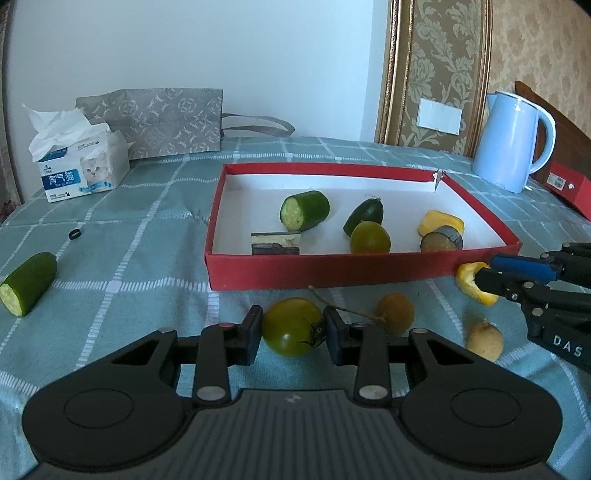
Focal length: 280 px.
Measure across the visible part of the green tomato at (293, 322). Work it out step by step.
Actual size ~ 3.1 cm
Opposite edges: (293, 297), (293, 357)
Apparent size = 357 - 297 = 60 px
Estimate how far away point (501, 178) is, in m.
0.500
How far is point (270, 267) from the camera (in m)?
0.186
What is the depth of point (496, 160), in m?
0.496
